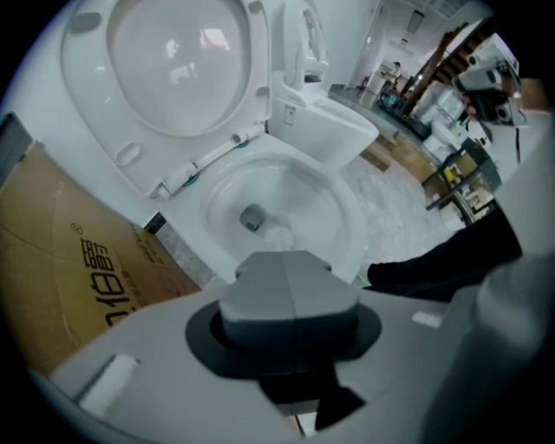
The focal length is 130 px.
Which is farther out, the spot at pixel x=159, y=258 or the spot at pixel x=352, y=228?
The spot at pixel x=159, y=258, it's more distant.
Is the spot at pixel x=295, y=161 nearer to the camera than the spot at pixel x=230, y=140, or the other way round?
The spot at pixel x=230, y=140 is in front.
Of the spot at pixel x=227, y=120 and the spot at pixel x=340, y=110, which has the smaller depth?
Should be the spot at pixel x=227, y=120.
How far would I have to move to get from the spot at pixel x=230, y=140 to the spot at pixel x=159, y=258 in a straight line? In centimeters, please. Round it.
That's roughly 50 cm.
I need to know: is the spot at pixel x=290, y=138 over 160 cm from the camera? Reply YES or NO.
NO.
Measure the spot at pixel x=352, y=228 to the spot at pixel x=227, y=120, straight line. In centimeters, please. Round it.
Around 35 cm, point to point.
